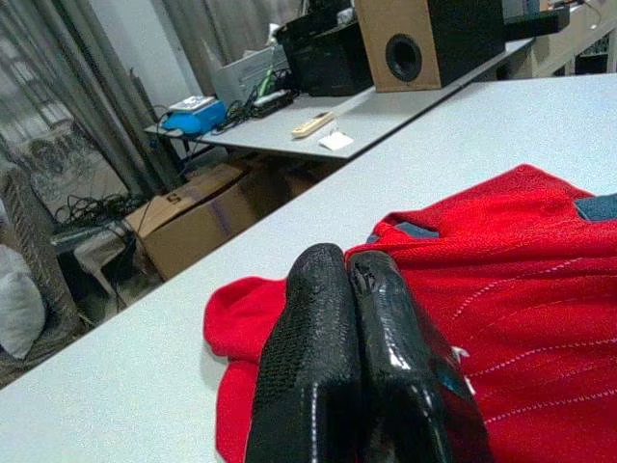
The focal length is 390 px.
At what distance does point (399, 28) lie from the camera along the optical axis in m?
0.910

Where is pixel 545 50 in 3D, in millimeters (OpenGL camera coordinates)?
(644, 500, -1064)

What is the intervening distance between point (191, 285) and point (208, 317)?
0.490ft

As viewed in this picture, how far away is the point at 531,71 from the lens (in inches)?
41.80

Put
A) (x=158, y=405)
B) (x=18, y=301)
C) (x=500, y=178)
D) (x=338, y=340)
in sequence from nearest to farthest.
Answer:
(x=338, y=340), (x=158, y=405), (x=500, y=178), (x=18, y=301)

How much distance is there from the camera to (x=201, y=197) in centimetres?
132.8

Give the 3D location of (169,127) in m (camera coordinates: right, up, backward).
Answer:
(-0.511, 0.377, -1.402)

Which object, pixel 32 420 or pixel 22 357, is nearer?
pixel 32 420

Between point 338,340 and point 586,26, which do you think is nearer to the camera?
point 338,340

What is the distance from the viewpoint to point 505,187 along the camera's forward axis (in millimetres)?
467

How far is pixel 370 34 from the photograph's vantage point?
981 mm

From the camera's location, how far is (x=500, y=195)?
14.31 inches

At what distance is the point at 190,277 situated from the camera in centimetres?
57.8

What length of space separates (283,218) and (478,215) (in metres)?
0.358

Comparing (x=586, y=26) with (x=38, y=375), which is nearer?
(x=38, y=375)

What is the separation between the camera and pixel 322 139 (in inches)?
34.29

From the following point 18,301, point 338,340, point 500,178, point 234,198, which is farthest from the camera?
point 234,198

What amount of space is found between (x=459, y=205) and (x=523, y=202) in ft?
0.184

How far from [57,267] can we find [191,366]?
37.28 inches

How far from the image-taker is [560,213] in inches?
13.16

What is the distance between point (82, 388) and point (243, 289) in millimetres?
220

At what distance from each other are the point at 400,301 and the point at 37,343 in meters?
1.307

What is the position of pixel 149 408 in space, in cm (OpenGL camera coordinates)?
(-16.1, -17.5, -38.7)
